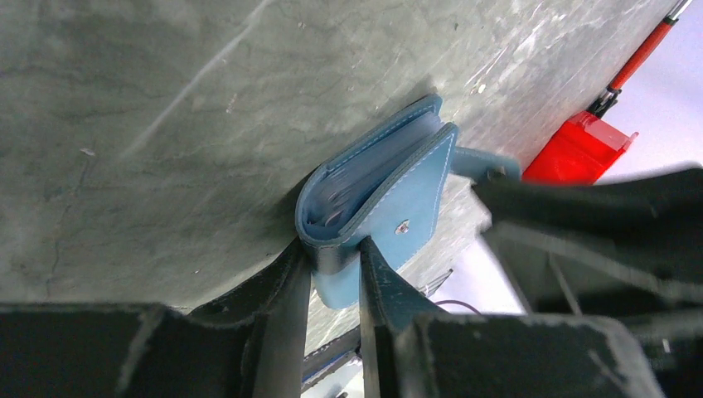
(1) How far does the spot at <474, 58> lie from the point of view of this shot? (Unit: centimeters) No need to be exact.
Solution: 15 cm
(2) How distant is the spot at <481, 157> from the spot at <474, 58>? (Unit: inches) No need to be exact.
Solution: 2 in
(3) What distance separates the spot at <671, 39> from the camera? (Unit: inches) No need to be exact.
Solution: 25 in
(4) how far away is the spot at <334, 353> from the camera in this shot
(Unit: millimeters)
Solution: 419 mm
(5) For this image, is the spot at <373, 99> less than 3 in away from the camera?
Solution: Nope
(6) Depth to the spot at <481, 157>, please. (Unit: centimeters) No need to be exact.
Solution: 18 cm
